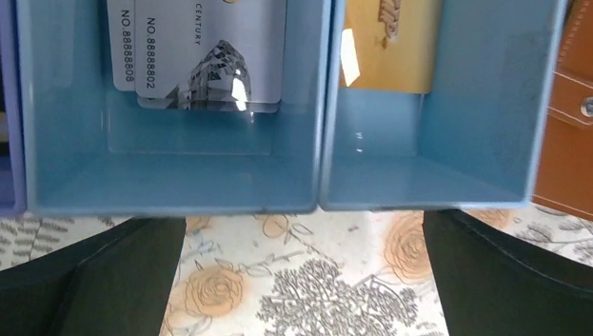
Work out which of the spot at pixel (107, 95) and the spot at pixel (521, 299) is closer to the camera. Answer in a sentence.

Between the spot at pixel (107, 95) and the spot at pixel (521, 299), the one that comes first in depth is the spot at pixel (521, 299).

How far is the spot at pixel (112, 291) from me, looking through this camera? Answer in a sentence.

Seen from the camera, the spot at pixel (112, 291) lies at a depth of 10 centimetres.

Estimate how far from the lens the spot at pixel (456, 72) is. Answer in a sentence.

In this image, the depth of the spot at pixel (456, 72) is roughly 16 centimetres.

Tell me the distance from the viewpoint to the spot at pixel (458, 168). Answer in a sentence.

The spot at pixel (458, 168) is at a depth of 16 centimetres.

